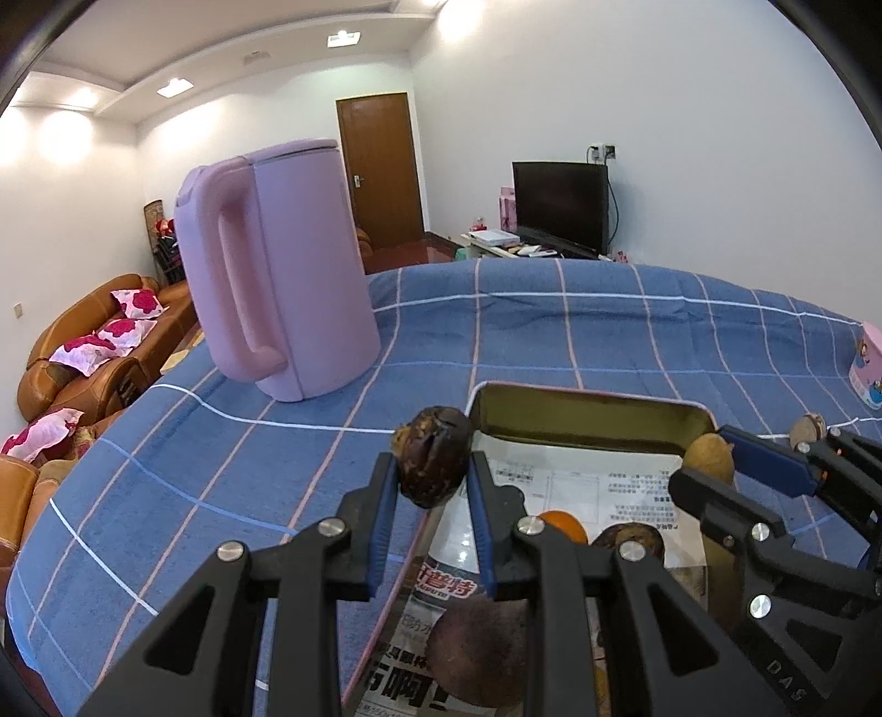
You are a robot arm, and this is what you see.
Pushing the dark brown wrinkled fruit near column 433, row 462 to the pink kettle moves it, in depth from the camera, farther
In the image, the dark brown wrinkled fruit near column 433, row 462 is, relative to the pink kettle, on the right.
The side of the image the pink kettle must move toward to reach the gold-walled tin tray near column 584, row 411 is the right.
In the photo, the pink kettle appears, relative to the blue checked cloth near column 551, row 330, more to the left.
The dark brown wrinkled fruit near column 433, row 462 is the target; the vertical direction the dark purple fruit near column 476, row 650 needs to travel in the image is up.
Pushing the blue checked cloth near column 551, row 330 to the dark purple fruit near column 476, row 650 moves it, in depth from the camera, closer
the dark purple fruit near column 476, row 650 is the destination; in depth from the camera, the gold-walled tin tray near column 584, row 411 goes closer
